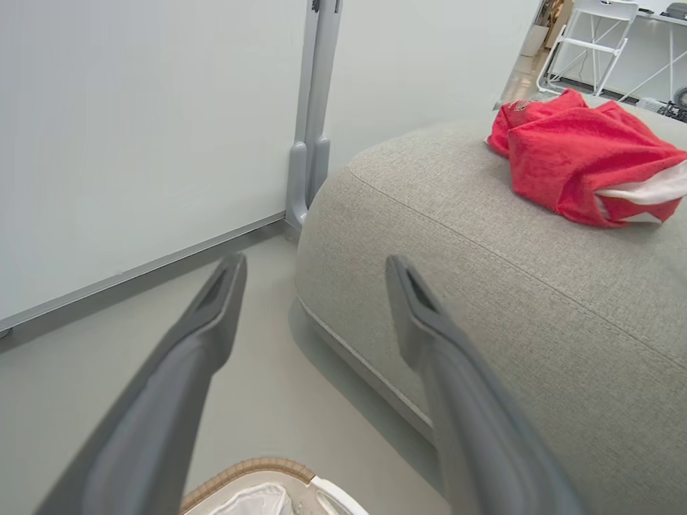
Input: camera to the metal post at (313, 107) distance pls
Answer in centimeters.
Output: 68.7
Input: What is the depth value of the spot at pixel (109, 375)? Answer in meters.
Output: 0.491
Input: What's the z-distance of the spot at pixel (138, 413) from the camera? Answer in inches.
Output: 2.3
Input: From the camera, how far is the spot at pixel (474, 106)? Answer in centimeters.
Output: 123.5
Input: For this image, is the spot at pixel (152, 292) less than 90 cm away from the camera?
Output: Yes
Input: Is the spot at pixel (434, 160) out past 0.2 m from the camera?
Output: Yes
